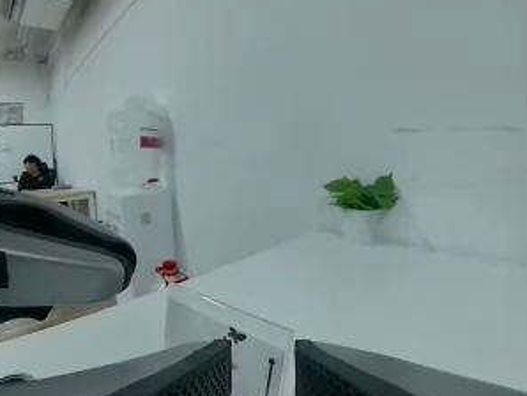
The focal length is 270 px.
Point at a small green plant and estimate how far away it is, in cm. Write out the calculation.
Pixel: (351, 195)
Opposite edges: (330, 197), (397, 190)
Apparent size = sqrt((397 - 330)**2 + (197 - 190)**2) = 67 px
True size ~ 17.4 cm
Distance = focal length * true size / apparent size = 270 * 17.4 / 67 = 70.1 cm
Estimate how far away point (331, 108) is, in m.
0.750
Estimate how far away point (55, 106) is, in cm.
323.6
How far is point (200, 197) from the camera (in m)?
1.192
